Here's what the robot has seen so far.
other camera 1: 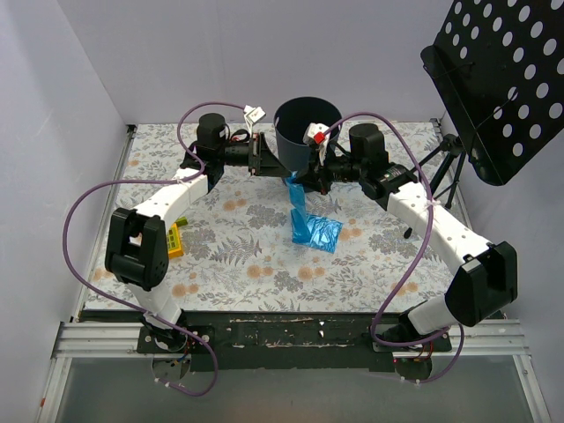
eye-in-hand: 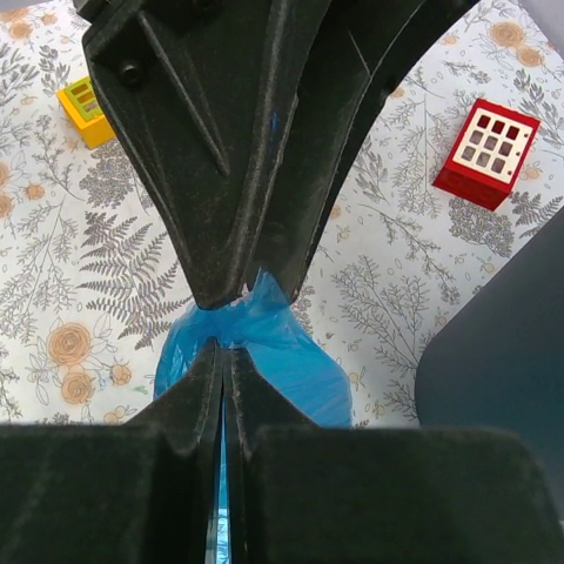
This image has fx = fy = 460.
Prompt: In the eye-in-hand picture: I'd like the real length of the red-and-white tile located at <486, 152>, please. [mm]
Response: 102 mm.

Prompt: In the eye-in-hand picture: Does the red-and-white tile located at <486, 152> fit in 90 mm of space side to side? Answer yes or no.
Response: Yes.

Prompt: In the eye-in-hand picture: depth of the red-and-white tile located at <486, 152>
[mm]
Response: 434 mm.

